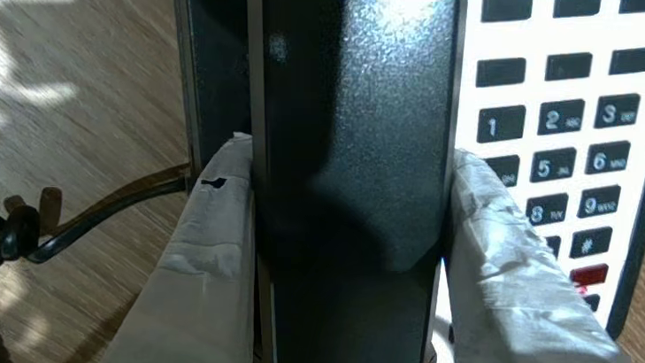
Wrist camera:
[INFO] measured depth of the spot at pixel (39, 250) (centimeters): 16.5
[INFO] point-to-point distance the spot at pixel (79, 362)–the spot at pixel (39, 250) (centimeters): 4.9
[INFO] sensor-to-spot at pixel (547, 96) distance (centimeters): 18.4
[INFO] distance between the spot at pixel (631, 42) and the spot at pixel (522, 51) (centimeters): 3.8
[INFO] the spot at pixel (631, 42) distance to camera (centimeters): 18.5
[INFO] closest to lens, the spot at pixel (556, 237) or the spot at pixel (522, 51): spot at pixel (522, 51)
